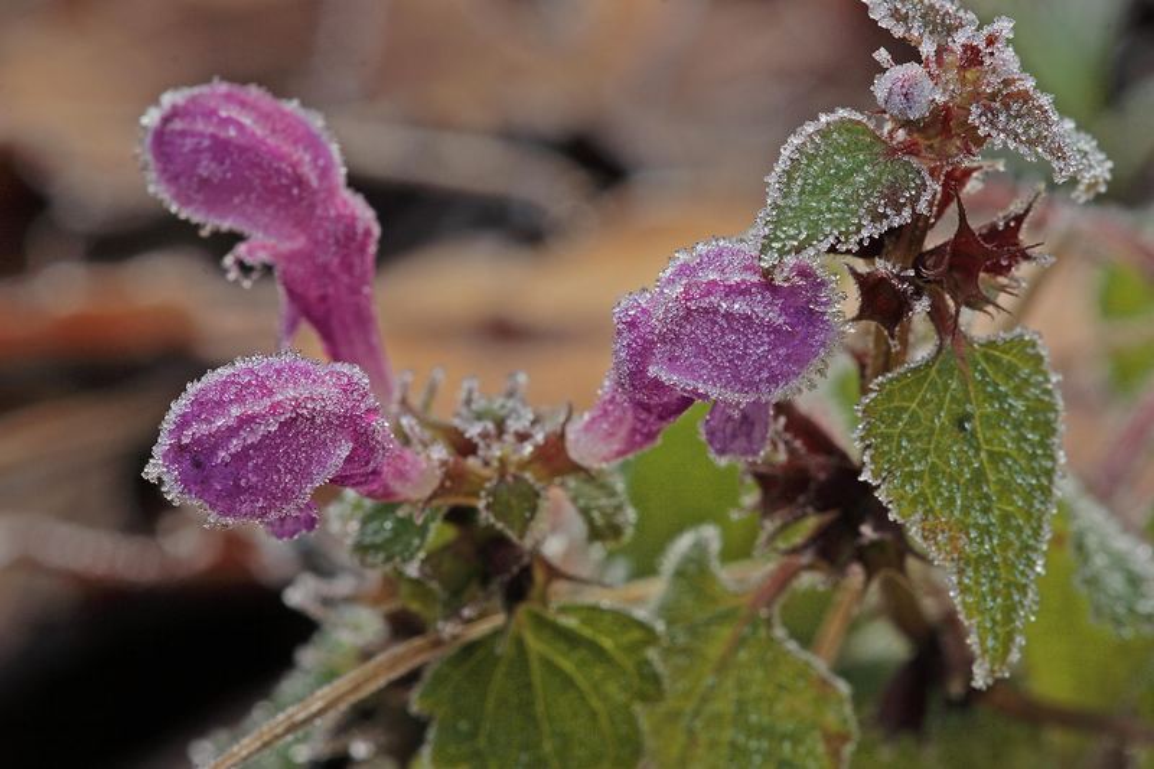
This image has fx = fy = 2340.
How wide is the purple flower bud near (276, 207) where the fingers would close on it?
roughly 9 mm
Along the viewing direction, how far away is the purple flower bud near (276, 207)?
roughly 143 mm
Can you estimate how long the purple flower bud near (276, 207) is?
roughly 23 mm
